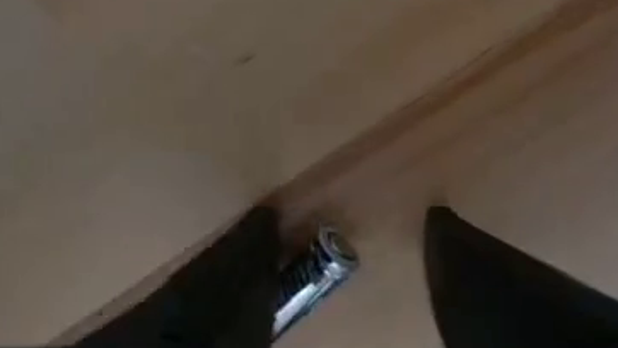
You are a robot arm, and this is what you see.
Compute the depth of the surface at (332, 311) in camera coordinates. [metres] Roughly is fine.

0.12 m.

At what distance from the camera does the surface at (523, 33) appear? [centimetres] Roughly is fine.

9 cm.

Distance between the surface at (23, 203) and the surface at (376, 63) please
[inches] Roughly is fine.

3 in.

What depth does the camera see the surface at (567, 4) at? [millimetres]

90 mm.

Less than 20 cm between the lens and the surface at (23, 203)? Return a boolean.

True

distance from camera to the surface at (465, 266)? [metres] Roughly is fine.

0.09 m.

